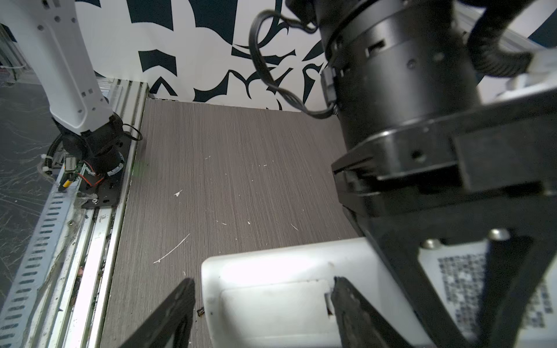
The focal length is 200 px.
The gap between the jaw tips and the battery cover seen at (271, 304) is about 1.4 cm.
